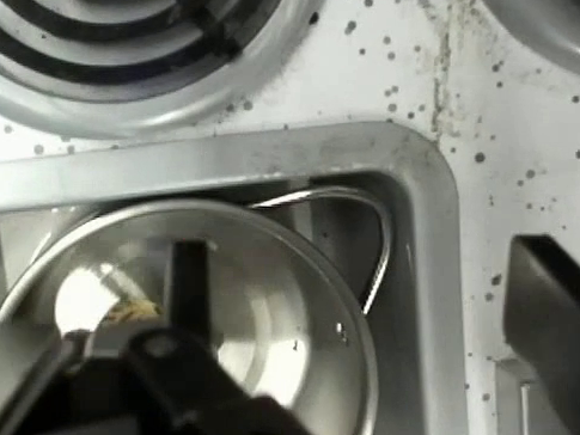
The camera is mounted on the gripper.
distance camera to the surface at x=500, y=427: 28.9 centimeters.
camera depth of the surface at x=294, y=141: 25.3 centimeters.
camera depth of the surface at x=29, y=28: 23.4 centimeters.
distance from the surface at x=294, y=141 to the surface at x=500, y=427: 11.6 centimeters.
the surface at x=335, y=368 depth estimate: 27.2 centimeters.
camera depth of the surface at x=10, y=267: 26.2 centimeters.
the surface at x=224, y=402 range from camera: 10.3 centimeters.
